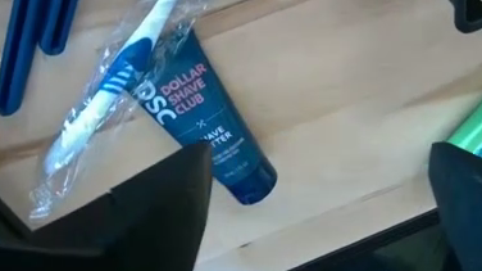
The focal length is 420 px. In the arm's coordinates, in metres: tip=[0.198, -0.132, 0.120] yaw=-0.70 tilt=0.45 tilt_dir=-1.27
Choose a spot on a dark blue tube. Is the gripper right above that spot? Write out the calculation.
Dark blue tube: pixel (204, 129)
Where the gripper would land: (210, 6)
Gap right in the picture ≈ -0.013 m
Gap up in the picture ≈ -0.061 m
Picture right, in the arm's axes = (cos(yaw), sin(yaw)) = (cos(-0.70), sin(-0.70)) = (0.765, -0.644)
Picture up, in the arm's axes = (-sin(yaw), cos(yaw)) = (0.644, 0.765)
Move = gap right × picture right + gap up × picture up = -0.013 × (0.765, -0.644) + (-0.061) × (0.644, 0.765) = (-0.049, -0.038) m
Target = tip + move = (0.198, -0.132) + (-0.049, -0.038) = (0.149, -0.170) m
Length of the move = √((-0.049)² + (-0.038)²) = 0.062 m
Lined up (within 0.02 m)? 0.062 ≥ 0.02, so no
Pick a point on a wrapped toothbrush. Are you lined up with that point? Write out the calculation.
Wrapped toothbrush: pixel (153, 30)
Where the gripper would land: (210, 6)
Gap right in the picture ≈ -0.028 m
Gap up in the picture ≈ -0.004 m
Picture right, in the arm's axes = (cos(yaw), sin(yaw)) = (cos(-0.70), sin(-0.70)) = (0.765, -0.644)
Picture up, in the arm's axes = (-sin(yaw), cos(yaw)) = (0.644, 0.765)
Move = gap right × picture right + gap up × picture up = -0.028 × (0.765, -0.644) + (-0.004) × (0.644, 0.765) = (-0.024, 0.015) m
Target = tip + move = (0.198, -0.132) + (-0.024, 0.015) = (0.174, -0.117) m
Length of the move = √((-0.024)² + 0.015²) = 0.028 m
Lined up (within 0.02 m)? 0.028 ≥ 0.02, so no
